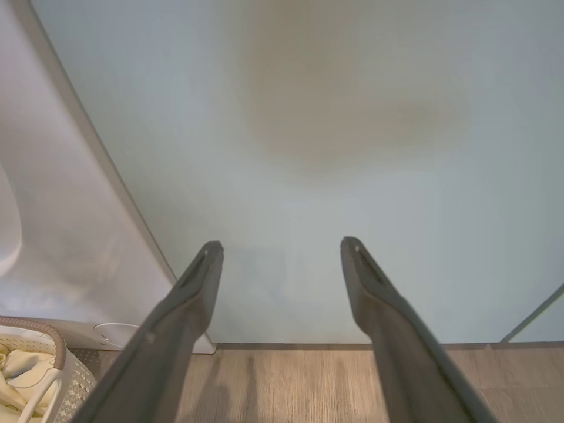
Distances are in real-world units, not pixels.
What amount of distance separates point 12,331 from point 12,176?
314mm

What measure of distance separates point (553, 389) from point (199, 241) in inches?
21.94

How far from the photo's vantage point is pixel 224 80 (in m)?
0.151

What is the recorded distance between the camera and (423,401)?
0.054m

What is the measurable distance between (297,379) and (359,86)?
43.7 cm

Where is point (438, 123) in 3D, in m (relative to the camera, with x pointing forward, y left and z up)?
(0.167, -0.092, 0.052)

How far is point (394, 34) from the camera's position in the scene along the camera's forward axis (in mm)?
135

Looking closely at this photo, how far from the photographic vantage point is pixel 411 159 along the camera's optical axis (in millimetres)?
185

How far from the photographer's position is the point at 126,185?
0.203 metres

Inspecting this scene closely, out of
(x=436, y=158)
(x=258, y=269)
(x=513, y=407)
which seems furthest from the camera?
(x=513, y=407)

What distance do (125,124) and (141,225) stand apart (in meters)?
0.096

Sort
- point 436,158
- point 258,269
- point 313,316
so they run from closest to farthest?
point 436,158 → point 258,269 → point 313,316

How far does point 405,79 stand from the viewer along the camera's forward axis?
149mm

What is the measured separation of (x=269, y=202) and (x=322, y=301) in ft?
0.521

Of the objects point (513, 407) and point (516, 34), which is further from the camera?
point (513, 407)

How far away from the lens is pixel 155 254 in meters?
0.264

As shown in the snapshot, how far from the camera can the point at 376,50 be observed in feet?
0.459

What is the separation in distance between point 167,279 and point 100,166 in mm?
142

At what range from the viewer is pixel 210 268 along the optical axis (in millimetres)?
86

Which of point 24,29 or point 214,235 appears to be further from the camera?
point 214,235

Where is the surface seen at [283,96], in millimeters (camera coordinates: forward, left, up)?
(157, -1, 63)

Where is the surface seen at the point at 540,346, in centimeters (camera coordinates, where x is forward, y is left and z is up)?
(44.4, -42.0, -22.1)

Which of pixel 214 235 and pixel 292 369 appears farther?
pixel 292 369
